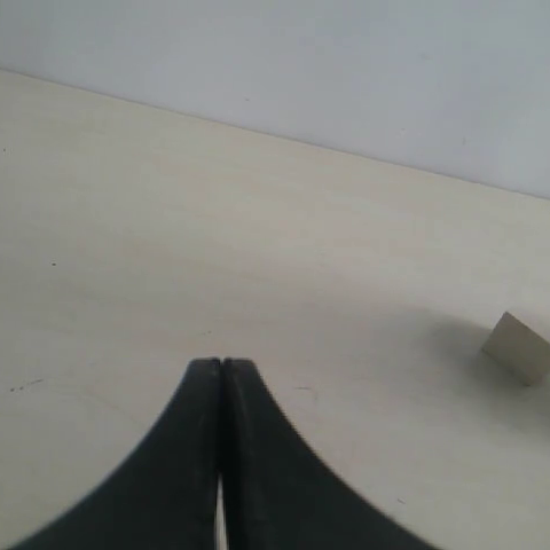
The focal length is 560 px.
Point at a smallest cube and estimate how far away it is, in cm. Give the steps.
Location: (532, 345)
Edges: (507, 369), (546, 318)
Span in pixels = √((546 − 507)² + (369 − 318)²) = 64 px
Physical span ≈ 4.5 cm
Depth = focal length × physical span ÷ span in pixels = 560 × 4.5 ÷ 64 = 39.4 cm
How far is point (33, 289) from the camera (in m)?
0.39
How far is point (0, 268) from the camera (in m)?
0.40
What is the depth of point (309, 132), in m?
0.66
